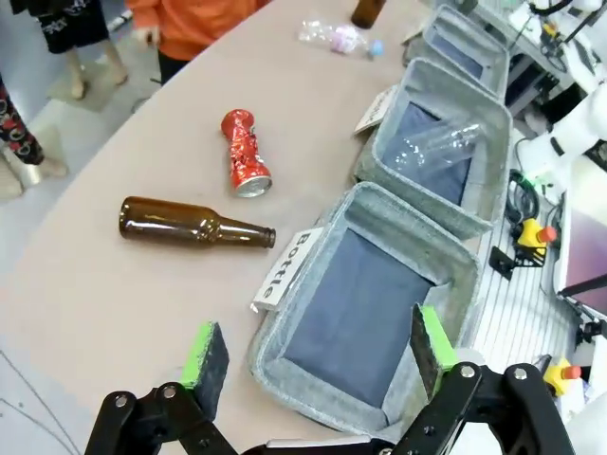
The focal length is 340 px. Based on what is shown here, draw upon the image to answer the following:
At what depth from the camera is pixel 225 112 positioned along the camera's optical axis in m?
0.509

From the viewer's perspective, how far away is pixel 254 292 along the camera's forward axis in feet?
1.413

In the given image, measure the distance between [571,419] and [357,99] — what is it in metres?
0.884

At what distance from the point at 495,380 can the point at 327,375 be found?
13.88 inches

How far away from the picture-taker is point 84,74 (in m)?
1.417

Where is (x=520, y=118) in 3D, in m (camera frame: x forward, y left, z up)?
(2.151, -1.646, 0.874)

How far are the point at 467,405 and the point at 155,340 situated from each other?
383 mm

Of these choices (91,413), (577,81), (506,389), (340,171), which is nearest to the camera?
(506,389)

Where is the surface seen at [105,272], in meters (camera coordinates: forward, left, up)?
(0.385, 0.252, -0.050)

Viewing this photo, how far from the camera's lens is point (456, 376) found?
8.9 centimetres

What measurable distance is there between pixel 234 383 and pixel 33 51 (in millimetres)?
1844

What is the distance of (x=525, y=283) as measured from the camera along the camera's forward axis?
0.737m

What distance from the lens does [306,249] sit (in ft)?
1.319

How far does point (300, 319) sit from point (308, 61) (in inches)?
18.47

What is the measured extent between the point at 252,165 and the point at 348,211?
14.9 centimetres

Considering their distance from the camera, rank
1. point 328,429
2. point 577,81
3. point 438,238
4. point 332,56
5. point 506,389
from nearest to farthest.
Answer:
point 506,389
point 328,429
point 438,238
point 332,56
point 577,81

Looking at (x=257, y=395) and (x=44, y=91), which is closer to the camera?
(x=257, y=395)

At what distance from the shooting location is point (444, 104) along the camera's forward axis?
1.991 feet

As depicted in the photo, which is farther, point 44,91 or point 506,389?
point 44,91

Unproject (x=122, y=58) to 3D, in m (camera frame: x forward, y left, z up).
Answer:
(1.519, 0.986, 0.951)

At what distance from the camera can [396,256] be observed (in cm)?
49.4

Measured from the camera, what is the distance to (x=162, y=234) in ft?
1.270
